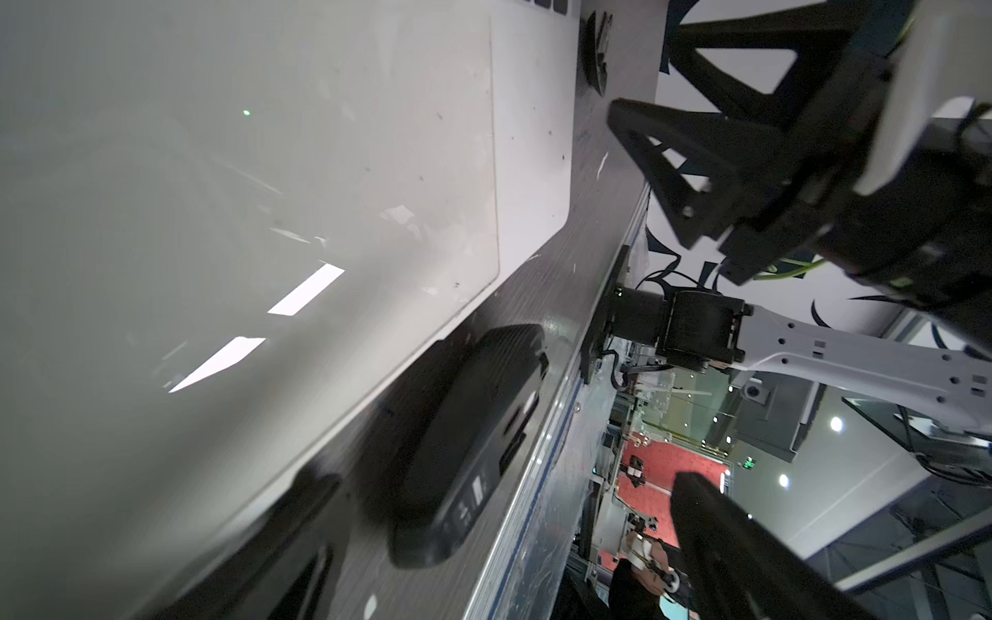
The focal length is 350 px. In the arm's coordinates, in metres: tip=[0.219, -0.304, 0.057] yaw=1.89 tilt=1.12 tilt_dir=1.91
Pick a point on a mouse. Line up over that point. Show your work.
Mouse: pixel (466, 445)
Going straight down, the gripper lands at: (386, 437)
Gap right in the image ≈ 0.013 m
Gap up in the image ≈ -0.006 m
Image right, in the arm's axes = (cos(yaw), sin(yaw)) = (cos(1.89), sin(1.89)) = (-0.314, 0.949)
Image up, in the arm's axes = (-sin(yaw), cos(yaw)) = (-0.949, -0.314)
Move = gap right × image right + gap up × image up = 0.013 × (-0.314, 0.949) + (-0.006) × (-0.949, -0.314) = (0.002, 0.014) m
New position = tip + move = (0.219, -0.304) + (0.002, 0.014) = (0.221, -0.290) m
Length of the move = √(0.002² + 0.014²) = 0.014 m
Lined up before the move (within 0.02 m)? 0.014 < 0.02, so yes
